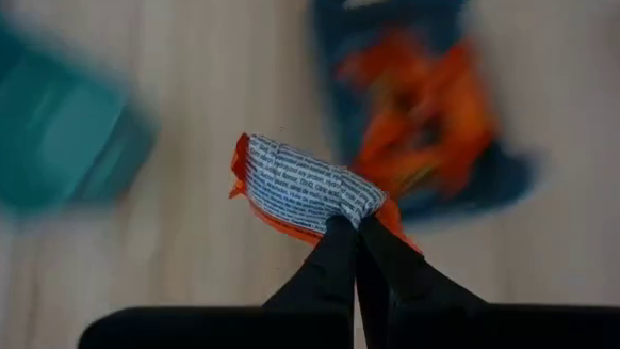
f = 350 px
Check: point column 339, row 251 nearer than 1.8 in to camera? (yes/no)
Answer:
No
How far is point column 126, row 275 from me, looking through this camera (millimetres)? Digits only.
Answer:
243
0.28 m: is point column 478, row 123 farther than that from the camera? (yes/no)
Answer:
No
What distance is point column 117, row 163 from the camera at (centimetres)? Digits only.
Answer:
22.8
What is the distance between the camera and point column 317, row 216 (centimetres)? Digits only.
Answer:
11.0
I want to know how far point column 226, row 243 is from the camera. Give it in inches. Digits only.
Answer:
9.5
